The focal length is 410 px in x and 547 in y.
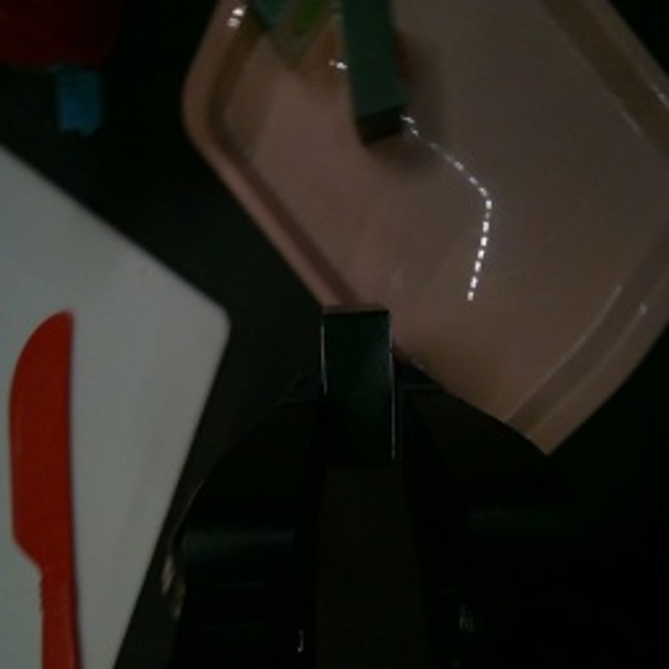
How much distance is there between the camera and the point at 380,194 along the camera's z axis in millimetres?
195

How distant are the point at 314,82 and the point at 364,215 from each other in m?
0.05

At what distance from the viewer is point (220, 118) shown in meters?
0.20

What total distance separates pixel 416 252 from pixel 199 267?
0.11 metres

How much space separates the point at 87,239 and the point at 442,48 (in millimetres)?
195

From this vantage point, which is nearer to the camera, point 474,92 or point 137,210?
point 474,92

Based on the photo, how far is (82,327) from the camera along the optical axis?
0.738 ft

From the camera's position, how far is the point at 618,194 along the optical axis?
0.18 m

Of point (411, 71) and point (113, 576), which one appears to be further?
point (113, 576)

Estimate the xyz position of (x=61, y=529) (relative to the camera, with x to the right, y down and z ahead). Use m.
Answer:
(-0.164, 0.086, 0.240)

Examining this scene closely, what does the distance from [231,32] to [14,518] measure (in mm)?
245

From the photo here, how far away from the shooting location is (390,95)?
6.03 inches

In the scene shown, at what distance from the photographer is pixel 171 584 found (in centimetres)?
23.4

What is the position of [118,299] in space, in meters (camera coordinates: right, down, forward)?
(-0.118, -0.015, 0.220)

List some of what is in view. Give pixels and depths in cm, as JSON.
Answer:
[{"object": "tray", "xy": [521, 210], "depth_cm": 18.7}]

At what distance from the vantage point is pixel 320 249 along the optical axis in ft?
0.66

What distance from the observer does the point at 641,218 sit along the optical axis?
0.18 m

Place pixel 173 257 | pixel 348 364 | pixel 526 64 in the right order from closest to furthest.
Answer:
pixel 348 364 < pixel 526 64 < pixel 173 257
